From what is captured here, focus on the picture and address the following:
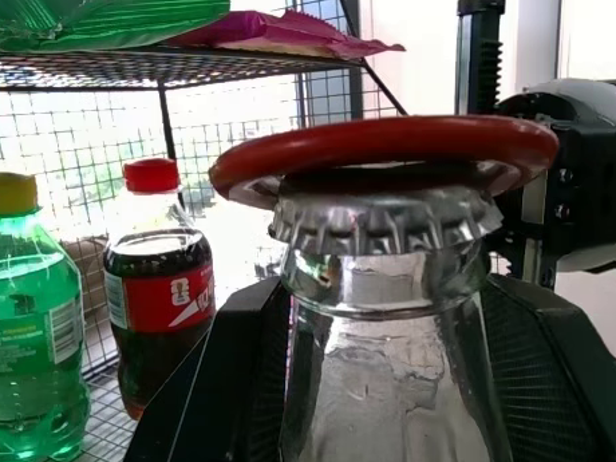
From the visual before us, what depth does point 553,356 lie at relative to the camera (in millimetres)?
68

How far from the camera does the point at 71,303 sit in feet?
0.921

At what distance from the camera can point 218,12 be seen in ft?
0.634

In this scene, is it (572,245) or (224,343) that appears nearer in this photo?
(224,343)

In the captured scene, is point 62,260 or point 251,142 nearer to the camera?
point 251,142

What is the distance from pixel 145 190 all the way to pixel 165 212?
0.019 meters

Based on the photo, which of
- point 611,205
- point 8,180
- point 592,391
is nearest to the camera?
point 592,391

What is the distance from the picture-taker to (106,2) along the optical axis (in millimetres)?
166

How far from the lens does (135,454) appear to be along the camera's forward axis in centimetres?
6.2

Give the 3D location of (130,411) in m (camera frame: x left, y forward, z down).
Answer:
(0.112, 0.337, 0.115)

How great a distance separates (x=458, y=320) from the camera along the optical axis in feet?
0.254

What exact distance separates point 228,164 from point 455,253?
34mm

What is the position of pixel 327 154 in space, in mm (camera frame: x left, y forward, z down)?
(-3, 65, -9)

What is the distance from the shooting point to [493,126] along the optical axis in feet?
0.207

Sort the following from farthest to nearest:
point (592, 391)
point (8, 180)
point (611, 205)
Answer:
point (8, 180) → point (611, 205) → point (592, 391)

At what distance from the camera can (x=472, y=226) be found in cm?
7.3

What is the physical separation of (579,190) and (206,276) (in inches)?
8.93

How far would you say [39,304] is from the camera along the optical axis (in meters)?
0.265

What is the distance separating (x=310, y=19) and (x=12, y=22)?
17.0 cm

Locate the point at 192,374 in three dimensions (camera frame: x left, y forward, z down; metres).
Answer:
(0.016, 0.073, 0.020)

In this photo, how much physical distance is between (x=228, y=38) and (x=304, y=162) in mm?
174

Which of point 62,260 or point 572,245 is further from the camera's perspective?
point 62,260

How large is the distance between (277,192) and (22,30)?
0.340 ft
